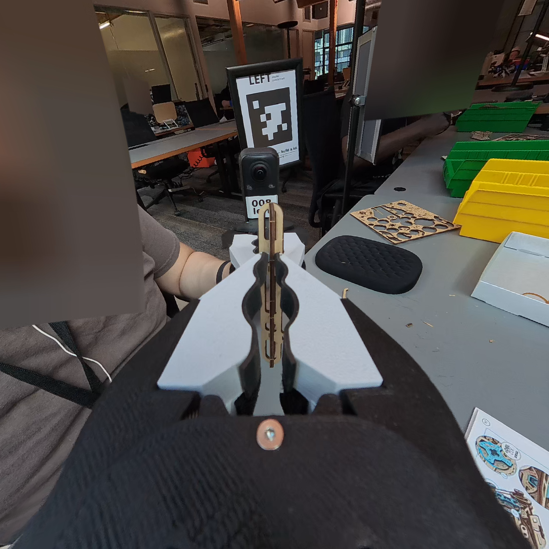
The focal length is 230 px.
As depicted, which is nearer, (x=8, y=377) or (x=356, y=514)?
(x=356, y=514)

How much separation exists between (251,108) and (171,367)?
0.837 m

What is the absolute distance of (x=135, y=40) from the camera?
438.5 centimetres

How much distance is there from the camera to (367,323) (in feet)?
0.274

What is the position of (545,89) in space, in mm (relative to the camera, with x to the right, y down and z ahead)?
(1832, -1253, 1559)

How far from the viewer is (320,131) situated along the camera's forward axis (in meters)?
1.145

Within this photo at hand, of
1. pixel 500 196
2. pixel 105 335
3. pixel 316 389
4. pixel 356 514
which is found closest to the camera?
pixel 356 514

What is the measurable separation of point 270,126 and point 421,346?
0.772 m

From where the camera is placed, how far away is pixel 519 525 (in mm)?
176

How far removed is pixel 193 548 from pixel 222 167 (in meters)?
3.016

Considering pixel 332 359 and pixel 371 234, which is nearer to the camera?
pixel 332 359

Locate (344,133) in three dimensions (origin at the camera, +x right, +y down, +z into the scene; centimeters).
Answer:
(29.9, -60.0, 98.3)

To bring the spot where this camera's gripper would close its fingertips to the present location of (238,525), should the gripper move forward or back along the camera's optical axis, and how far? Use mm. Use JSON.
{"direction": "back", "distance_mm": 114}

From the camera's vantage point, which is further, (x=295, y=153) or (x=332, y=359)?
(x=295, y=153)

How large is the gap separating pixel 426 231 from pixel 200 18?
23.801ft

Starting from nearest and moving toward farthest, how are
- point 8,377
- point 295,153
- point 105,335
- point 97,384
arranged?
point 8,377 < point 97,384 < point 105,335 < point 295,153

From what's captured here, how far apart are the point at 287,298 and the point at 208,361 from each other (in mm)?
44

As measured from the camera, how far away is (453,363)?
0.284 metres

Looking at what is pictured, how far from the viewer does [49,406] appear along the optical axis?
224 millimetres

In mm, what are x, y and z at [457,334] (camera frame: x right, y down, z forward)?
(249, 81, 314)

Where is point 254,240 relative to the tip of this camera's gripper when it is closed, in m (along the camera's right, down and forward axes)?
(-0.018, -0.020, 0.074)

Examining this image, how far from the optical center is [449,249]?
0.457 m

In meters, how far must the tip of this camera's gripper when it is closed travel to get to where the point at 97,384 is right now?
0.262

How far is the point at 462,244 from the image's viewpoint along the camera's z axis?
1.524 feet

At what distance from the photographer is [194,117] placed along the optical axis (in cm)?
293.4

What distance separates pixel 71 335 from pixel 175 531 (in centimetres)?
29.2

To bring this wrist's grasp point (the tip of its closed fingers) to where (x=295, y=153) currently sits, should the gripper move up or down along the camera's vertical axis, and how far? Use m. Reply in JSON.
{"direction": "up", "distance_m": 0.437}
